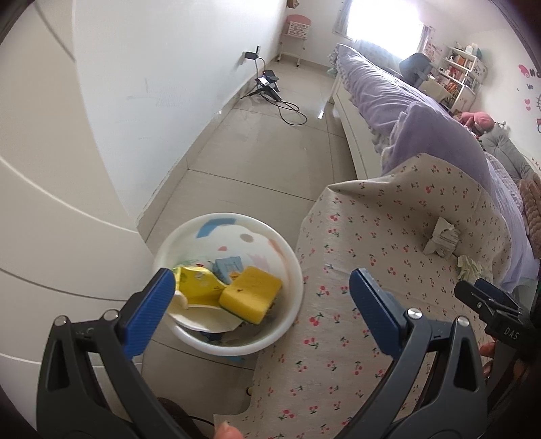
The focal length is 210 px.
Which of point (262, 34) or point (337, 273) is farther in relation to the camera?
point (262, 34)

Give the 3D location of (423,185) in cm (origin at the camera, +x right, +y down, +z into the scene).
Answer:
(26.5, -4.4, 26.2)

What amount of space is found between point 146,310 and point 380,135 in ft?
2.24

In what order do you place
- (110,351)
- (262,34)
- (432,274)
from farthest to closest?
(262,34) → (432,274) → (110,351)

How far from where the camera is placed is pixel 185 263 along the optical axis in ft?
0.96

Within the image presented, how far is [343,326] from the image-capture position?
0.683ft

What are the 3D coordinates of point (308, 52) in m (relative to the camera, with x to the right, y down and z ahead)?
(0.628, -2.171, 2.158)

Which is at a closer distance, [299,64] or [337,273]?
[337,273]

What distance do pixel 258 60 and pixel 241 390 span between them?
1.85 m

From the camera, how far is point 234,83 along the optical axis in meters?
0.99

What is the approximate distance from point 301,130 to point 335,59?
805mm

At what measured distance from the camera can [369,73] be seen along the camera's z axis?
72.6 centimetres

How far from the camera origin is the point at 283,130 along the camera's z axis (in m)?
1.04

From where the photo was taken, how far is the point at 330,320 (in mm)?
211

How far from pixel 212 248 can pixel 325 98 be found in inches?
66.01

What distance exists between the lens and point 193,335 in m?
0.19

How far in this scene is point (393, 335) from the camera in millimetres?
56

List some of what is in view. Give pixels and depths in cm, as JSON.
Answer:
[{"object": "yellow wrapper", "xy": [198, 284], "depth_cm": 22.9}, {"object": "yellow sponge", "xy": [250, 294], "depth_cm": 24.6}, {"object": "white bin", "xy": [233, 233], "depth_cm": 31.1}]
